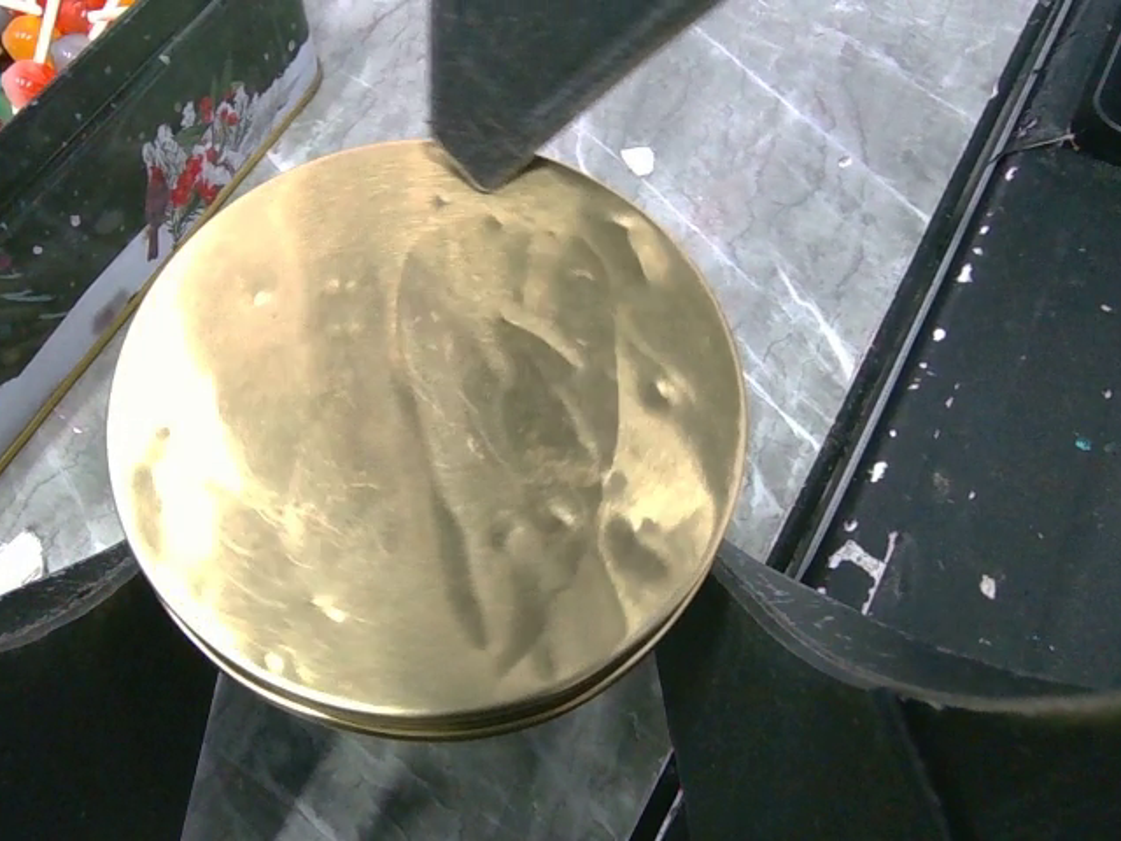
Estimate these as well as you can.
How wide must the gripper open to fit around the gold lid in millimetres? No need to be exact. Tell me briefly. Looks like 79 millimeters.
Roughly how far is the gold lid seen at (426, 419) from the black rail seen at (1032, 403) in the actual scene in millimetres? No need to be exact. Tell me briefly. Roughly 150 millimeters in a straight line.
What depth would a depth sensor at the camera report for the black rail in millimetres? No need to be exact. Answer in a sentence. I'd say 168 millimeters.
